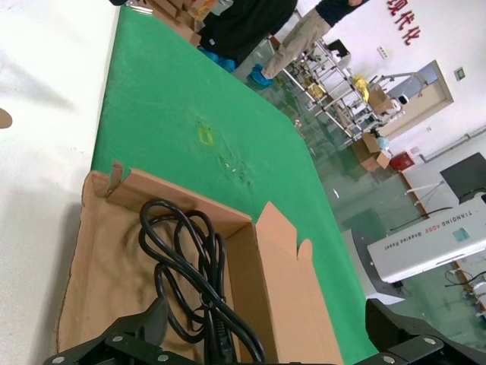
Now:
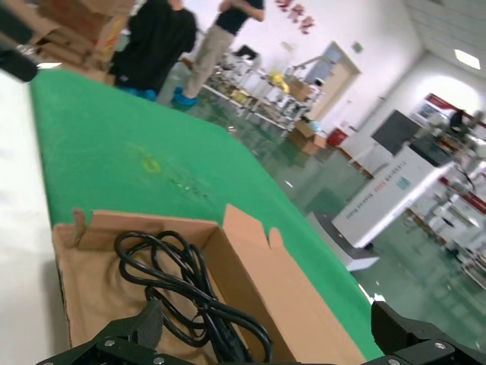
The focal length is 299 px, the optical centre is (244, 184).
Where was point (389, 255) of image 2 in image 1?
[416, 300]
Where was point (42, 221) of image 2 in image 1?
[84, 162]
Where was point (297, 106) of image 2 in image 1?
[371, 118]
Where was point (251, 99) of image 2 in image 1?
[327, 96]
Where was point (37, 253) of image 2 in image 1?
[68, 192]
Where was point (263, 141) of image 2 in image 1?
[325, 142]
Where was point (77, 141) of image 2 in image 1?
[142, 91]
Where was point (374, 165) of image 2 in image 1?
[433, 204]
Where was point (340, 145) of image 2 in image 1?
[403, 171]
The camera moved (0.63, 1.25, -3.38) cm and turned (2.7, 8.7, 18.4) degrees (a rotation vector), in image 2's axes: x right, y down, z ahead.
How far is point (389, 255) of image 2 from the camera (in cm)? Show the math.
In image 1: (416, 300)
Lens distortion: small
Corrected for the turn = (416, 300) rotated by (-2.7, -8.7, -18.4) degrees = (390, 257)
Parallax in y = 257 - 255 = 2 px, too small to triangulate
Estimated depth: about 377.4 cm
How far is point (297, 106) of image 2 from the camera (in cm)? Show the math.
In image 1: (371, 118)
Lens distortion: small
Corrected for the turn = (371, 118) rotated by (-2.7, -8.7, -18.4) degrees = (297, 107)
Parallax in y = 107 - 106 = 1 px, too small to triangulate
Estimated depth: about 547.9 cm
